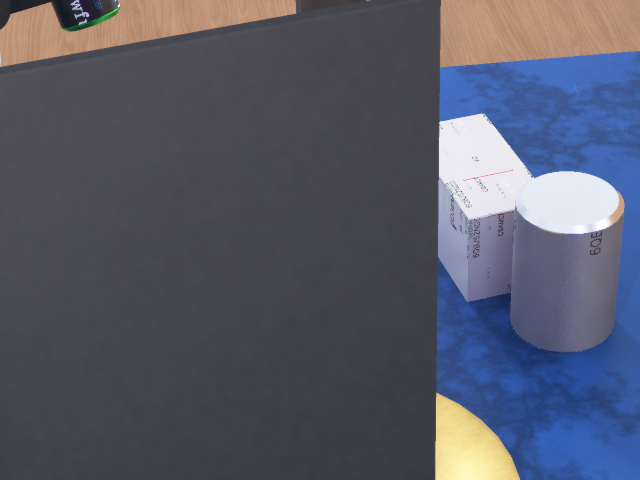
Depth-wise, of the can at (566, 261) and the spot at pixel (410, 0), the nearer is the spot at pixel (410, 0).
Relative to the camera, the spot at pixel (552, 209) is deeper than the spot at pixel (230, 223) by 401 millimeters.
Of the spot at pixel (197, 311) and the spot at pixel (455, 112), the one in front from the camera's view is the spot at pixel (197, 311).
The depth of the spot at pixel (490, 256) is 1192 millimeters.
In the real scene, the spot at pixel (230, 223) and the can at (566, 261) are separated by 448 millimeters, point to point.
